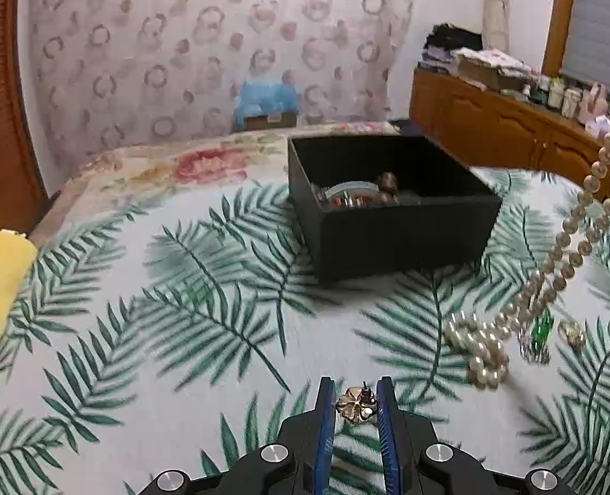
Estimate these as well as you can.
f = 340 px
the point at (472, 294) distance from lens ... 0.209 m.
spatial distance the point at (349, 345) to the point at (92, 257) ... 0.229 m.
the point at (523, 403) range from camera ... 0.141 m.
